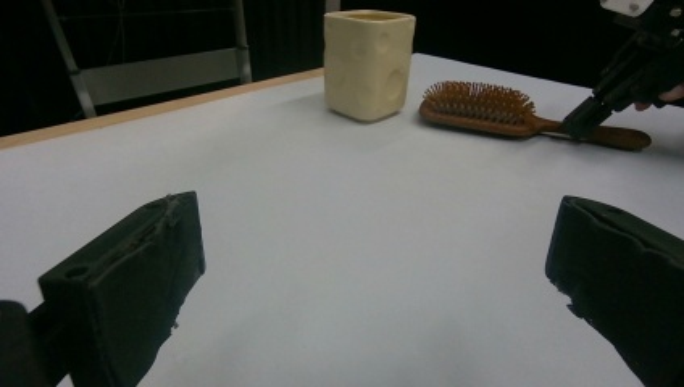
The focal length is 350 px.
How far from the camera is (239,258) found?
0.733 ft

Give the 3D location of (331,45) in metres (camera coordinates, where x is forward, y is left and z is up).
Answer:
(0.387, 0.012, 0.164)

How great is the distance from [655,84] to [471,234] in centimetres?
23.5

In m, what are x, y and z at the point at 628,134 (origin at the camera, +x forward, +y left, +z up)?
(0.371, -0.306, 0.063)

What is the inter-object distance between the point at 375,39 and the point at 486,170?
0.170m

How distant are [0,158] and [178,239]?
36.8 centimetres

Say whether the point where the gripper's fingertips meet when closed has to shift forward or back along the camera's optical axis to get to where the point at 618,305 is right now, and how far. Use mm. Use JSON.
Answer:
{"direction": "back", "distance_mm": 43}

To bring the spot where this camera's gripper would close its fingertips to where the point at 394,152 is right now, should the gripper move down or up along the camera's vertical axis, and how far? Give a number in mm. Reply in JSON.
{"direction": "up", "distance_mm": 49}

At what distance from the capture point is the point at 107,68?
147.9 cm

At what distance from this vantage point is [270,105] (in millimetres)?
452

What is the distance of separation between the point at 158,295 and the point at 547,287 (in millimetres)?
215

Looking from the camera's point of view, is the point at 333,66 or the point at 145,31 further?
the point at 145,31

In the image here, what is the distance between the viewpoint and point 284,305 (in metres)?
0.194

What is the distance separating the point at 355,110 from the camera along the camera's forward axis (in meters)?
0.402

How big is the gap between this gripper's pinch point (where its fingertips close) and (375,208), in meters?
0.159

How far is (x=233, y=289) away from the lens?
202 mm

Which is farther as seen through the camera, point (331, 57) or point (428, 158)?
point (331, 57)

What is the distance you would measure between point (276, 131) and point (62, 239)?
21.6 cm

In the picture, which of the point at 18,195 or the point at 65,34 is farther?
the point at 65,34

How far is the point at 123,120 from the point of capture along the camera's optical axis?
40.3 cm

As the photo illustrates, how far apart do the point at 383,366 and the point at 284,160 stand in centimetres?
21.5

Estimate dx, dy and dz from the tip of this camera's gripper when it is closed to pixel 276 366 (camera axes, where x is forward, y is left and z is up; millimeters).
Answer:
(51, 40, -74)

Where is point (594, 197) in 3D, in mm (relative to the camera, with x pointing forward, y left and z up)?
(294, -213, -3)

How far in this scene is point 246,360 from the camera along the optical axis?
0.546 feet

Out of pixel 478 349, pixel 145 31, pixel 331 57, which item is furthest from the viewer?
pixel 145 31

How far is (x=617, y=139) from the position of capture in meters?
0.372

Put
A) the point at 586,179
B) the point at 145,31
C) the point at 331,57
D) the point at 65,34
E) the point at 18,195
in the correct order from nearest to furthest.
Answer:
the point at 18,195
the point at 586,179
the point at 331,57
the point at 65,34
the point at 145,31
